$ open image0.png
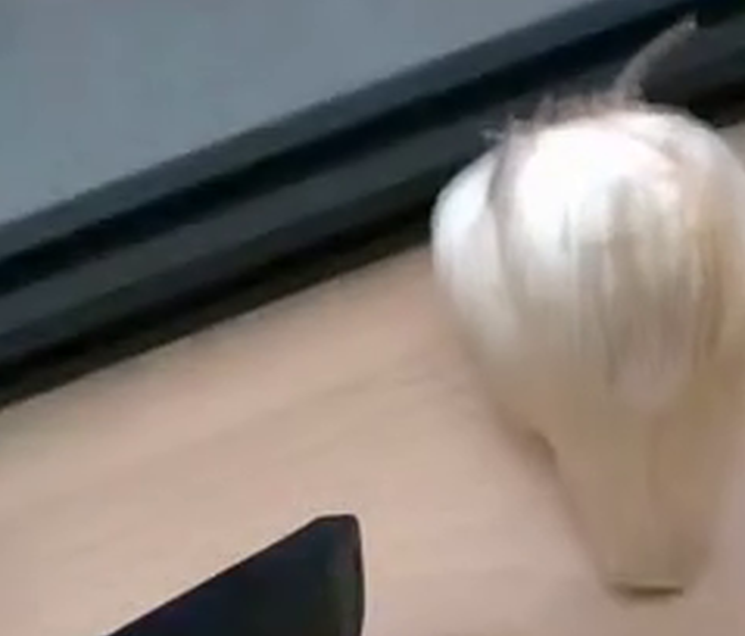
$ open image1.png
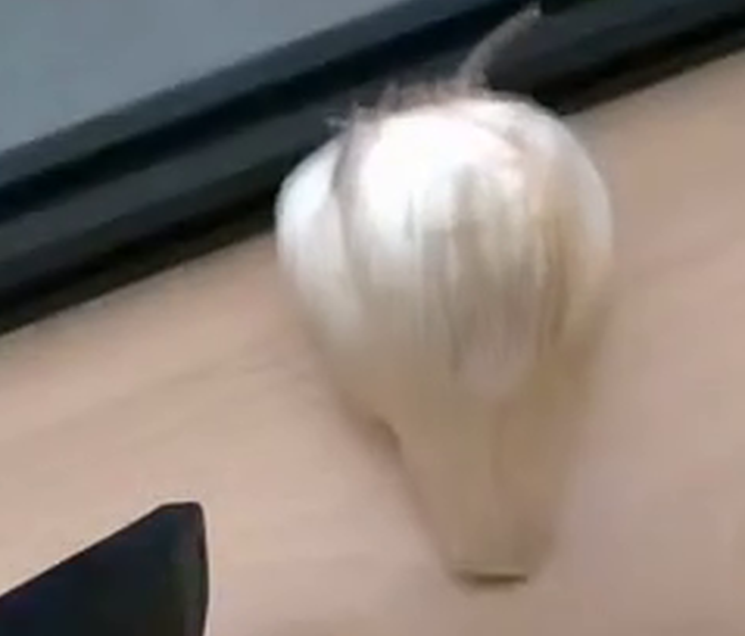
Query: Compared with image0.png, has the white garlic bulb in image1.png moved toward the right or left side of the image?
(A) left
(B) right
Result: A
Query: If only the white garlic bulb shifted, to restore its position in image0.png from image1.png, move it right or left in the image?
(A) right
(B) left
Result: A
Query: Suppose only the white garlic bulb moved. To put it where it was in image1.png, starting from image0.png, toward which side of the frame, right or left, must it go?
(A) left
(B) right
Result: A
